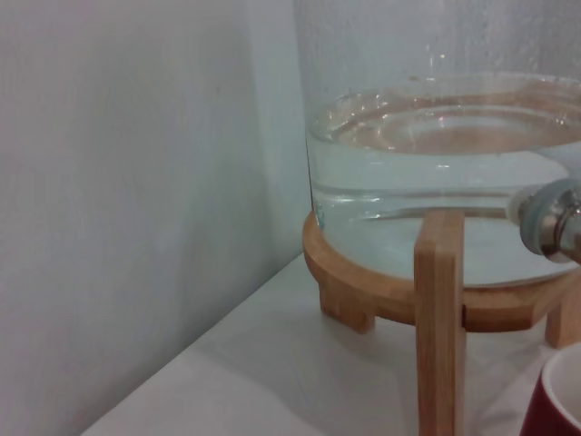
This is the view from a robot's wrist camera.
Prompt: need distance the point at (x=242, y=237) to the faucet at (x=556, y=219)
Use millimetres. Leave out the unit.
Response: 252

Prompt: does the faucet at (x=556, y=219) sit closer to the lens than the point at (x=153, y=379) does
Response: yes

Prompt: dist the point at (x=60, y=94) to the point at (x=159, y=329) in millimetres? Leave out the unit.
Response: 165

Prompt: farther from camera: the point at (x=44, y=348) or the point at (x=242, y=237)?
Response: point at (x=242, y=237)

Prompt: So how far is the point at (x=72, y=338) from the point at (x=113, y=336) in millimetres? Leave out the unit.
Response: 29

Prompt: Which one is closer to the lens, the point at (x=159, y=329) or the point at (x=72, y=338), in this image?
Response: point at (x=72, y=338)

